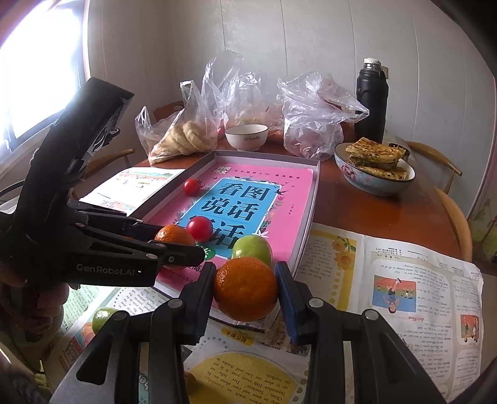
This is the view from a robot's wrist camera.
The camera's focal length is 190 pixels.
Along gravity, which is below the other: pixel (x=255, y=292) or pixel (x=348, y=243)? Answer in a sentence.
Of pixel (x=255, y=292) and pixel (x=348, y=243), pixel (x=348, y=243) is lower.

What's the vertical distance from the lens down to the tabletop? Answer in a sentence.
The camera is 16.4 cm above the tabletop.

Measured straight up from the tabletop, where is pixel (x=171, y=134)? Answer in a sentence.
Relative to the tabletop, the height of pixel (x=171, y=134) is 5.3 cm.

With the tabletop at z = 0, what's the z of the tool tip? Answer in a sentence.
The tool tip's height over the tabletop is 5.3 cm.

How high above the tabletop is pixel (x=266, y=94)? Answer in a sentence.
Pixel (x=266, y=94) is 14.3 cm above the tabletop.

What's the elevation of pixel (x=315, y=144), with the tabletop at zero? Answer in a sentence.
Measured up from the tabletop, pixel (x=315, y=144) is at 4.1 cm.

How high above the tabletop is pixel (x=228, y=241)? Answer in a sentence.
Pixel (x=228, y=241) is 0.0 cm above the tabletop.

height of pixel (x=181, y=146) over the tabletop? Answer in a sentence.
Measured up from the tabletop, pixel (x=181, y=146) is at 1.8 cm.

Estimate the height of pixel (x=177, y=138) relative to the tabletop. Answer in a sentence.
Pixel (x=177, y=138) is 4.1 cm above the tabletop.

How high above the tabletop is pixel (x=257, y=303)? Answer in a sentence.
Pixel (x=257, y=303) is 7.1 cm above the tabletop.

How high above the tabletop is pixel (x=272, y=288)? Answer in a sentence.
Pixel (x=272, y=288) is 7.1 cm above the tabletop.

